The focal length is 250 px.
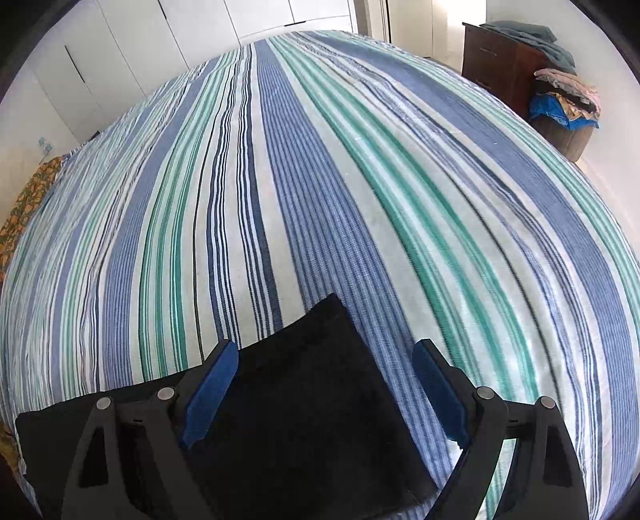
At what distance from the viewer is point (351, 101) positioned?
0.226 m

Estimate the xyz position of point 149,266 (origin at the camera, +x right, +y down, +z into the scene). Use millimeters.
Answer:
(-147, -7, 169)

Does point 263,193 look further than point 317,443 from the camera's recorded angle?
Yes

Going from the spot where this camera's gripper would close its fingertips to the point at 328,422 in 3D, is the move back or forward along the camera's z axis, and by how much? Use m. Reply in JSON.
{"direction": "back", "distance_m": 0.025}

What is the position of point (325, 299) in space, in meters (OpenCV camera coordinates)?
(0.000, 0.013, 0.132)

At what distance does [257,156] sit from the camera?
202mm

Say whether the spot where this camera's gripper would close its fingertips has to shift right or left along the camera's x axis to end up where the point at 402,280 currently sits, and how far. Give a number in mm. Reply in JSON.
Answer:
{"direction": "right", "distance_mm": 41}

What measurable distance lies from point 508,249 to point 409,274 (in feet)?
0.234

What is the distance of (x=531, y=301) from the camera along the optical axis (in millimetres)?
107

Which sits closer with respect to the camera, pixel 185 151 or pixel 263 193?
pixel 263 193

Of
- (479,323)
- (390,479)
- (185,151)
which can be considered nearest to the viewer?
(390,479)

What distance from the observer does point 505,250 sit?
12.4 centimetres

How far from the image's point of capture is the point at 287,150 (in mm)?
197

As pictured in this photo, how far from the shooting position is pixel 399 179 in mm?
160

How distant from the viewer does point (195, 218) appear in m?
0.181

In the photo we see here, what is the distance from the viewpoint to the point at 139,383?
126mm

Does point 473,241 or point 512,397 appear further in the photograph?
point 473,241

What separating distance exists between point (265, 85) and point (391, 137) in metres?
0.268

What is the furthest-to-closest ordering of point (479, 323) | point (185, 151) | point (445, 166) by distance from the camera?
point (185, 151), point (445, 166), point (479, 323)

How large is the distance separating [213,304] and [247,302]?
0.025m

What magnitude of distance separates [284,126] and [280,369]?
22.7 centimetres

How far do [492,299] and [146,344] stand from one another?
22.6 centimetres

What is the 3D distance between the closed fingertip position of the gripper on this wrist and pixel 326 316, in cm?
1.5

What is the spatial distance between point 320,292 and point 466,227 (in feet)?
0.326

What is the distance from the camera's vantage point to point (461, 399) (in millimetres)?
65

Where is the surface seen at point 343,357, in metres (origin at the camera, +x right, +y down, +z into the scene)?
(0.009, 0.042, 0.119)

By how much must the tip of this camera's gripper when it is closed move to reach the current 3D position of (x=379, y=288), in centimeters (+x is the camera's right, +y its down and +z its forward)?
(2.8, -2.9, 0.0)
